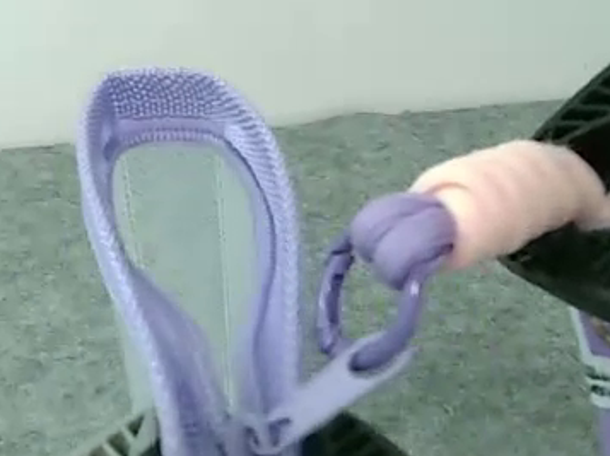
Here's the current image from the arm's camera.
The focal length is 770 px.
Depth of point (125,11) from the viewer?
Roughly 45.3cm from the viewpoint.
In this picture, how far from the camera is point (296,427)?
10.6cm.
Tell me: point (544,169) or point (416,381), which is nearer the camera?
point (544,169)
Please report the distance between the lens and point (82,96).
47.6cm from the camera.
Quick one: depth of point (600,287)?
About 11.8cm from the camera.
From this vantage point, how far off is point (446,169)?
Estimated at 12.0cm.
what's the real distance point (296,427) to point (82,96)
Around 40.9cm, point to point.
